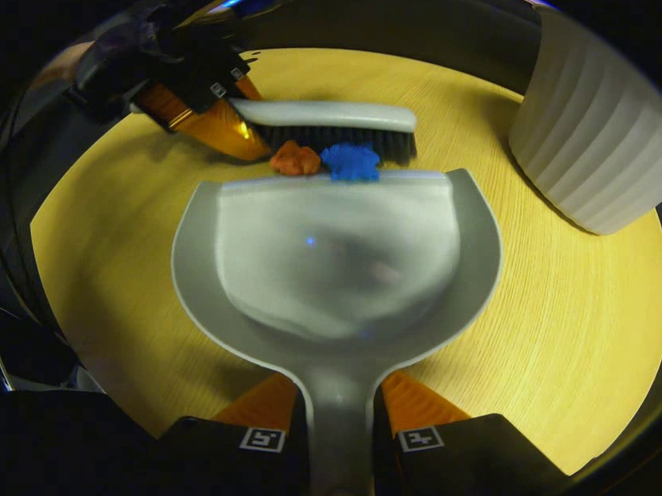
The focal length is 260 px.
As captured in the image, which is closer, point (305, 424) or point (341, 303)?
point (305, 424)

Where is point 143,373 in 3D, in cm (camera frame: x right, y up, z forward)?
(-15.6, -11.4, 14.2)

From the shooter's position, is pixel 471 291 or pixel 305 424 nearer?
pixel 305 424

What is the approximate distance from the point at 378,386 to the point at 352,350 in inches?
1.54

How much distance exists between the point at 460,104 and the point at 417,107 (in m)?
0.08

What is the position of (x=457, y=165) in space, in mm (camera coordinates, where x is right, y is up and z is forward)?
(118, 89, 207)

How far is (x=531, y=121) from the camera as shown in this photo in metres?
0.16

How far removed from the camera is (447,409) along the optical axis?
0.08 metres

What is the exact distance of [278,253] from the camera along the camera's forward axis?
177 mm

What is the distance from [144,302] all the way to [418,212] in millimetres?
238

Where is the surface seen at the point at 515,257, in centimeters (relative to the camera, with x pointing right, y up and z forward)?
(14.3, -0.7, 16.1)

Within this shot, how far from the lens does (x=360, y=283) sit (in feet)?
0.54

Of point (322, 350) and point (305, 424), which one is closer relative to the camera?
point (305, 424)

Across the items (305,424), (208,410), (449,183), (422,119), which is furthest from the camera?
(422,119)

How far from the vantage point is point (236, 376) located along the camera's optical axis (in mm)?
141

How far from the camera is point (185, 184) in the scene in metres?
0.23

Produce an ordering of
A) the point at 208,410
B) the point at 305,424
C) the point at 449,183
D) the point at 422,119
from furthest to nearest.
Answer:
the point at 422,119 > the point at 449,183 > the point at 208,410 > the point at 305,424

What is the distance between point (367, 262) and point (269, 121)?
13.7 cm

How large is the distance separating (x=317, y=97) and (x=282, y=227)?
23.2 centimetres

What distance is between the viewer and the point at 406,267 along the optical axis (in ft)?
0.54

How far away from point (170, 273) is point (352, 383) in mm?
170

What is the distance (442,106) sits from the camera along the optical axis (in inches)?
10.22

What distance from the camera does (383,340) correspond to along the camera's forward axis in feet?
0.48
